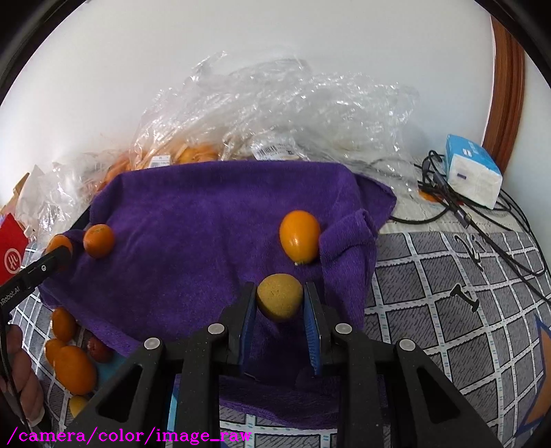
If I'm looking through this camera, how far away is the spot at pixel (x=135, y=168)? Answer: 284 millimeters
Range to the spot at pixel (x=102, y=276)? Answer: 158 millimeters
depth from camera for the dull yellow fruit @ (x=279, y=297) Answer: 103 millimeters
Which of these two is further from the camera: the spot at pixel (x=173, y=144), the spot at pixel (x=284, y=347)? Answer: the spot at pixel (x=173, y=144)
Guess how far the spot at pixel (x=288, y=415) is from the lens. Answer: 67 millimeters
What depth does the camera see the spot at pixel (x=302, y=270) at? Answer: 153 millimeters
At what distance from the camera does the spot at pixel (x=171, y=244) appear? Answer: 184 millimeters
